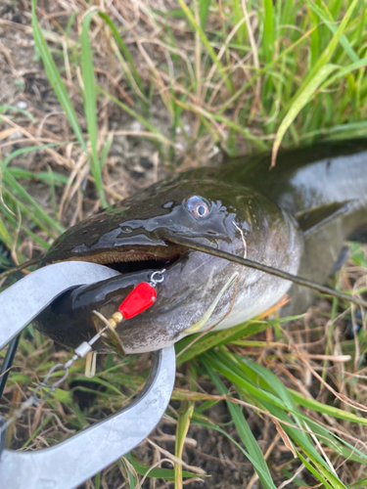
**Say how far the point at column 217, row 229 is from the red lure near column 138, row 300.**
A straight line from the point at column 217, row 229 to the red lure near column 138, row 300 would be 58 mm long.

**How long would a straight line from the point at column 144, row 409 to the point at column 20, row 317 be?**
The point at column 144, row 409 and the point at column 20, row 317 sit about 71 mm from each other.

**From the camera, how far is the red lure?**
The red lure is at a depth of 226 mm.

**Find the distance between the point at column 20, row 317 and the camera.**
Looking through the camera, the point at column 20, row 317 is about 231 mm away.

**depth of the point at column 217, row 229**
Seen from the camera, the point at column 217, row 229 lies at a depth of 257 mm.

